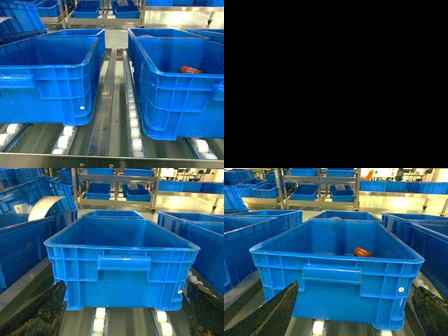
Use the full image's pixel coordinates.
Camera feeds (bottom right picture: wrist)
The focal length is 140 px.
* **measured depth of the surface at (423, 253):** 0.538m
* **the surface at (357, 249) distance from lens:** 0.634m
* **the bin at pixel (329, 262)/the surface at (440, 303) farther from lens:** the bin at pixel (329, 262)
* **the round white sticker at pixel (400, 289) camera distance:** 0.264m
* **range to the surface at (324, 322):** 0.314m
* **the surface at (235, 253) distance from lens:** 0.408m
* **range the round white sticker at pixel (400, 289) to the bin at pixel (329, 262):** 0.143m
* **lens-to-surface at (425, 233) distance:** 0.509m
